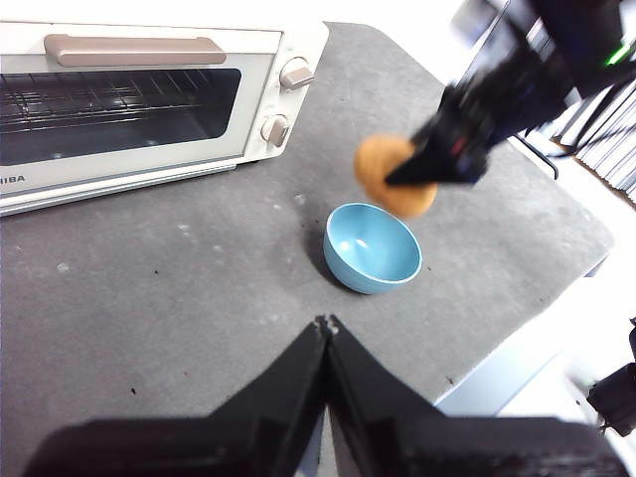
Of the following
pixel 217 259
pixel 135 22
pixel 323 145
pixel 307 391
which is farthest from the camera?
pixel 323 145

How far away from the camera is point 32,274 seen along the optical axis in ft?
1.312

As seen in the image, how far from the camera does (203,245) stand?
49.2 cm

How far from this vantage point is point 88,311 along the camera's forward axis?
15.59 inches

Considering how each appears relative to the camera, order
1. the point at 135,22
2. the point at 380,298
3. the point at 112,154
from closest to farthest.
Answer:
the point at 135,22 < the point at 112,154 < the point at 380,298

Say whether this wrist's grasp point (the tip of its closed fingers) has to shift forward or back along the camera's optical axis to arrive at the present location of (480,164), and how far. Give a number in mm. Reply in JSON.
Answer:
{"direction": "forward", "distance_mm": 251}

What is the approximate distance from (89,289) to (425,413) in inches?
15.91

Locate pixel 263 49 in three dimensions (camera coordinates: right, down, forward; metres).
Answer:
(-0.061, -0.189, 0.451)

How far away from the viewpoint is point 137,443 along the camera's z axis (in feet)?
0.175

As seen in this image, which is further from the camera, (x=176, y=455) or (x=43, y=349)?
(x=43, y=349)

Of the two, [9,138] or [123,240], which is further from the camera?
[123,240]

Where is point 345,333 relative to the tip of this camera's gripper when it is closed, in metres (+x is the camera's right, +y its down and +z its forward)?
(0.004, -0.006, -0.010)

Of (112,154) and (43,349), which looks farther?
(112,154)

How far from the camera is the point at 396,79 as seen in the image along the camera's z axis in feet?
3.283

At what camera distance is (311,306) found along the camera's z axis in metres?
0.493

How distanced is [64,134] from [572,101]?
1.352ft

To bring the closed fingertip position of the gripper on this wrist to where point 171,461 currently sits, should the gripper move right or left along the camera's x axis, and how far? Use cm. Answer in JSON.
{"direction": "left", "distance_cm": 1.8}

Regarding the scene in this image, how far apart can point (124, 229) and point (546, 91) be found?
1.330 ft

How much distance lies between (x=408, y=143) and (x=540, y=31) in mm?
127

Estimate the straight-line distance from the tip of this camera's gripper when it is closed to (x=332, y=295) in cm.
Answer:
39.4

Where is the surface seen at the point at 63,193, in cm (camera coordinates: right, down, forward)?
(-25.0, -4.4, 43.3)

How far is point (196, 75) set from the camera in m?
0.428

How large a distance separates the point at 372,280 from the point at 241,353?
0.155 metres

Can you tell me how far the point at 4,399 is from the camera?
1.080 feet

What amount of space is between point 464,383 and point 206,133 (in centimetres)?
39.9

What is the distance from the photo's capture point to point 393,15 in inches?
47.99

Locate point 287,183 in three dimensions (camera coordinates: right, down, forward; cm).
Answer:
(-5.2, -7.7, 62.0)
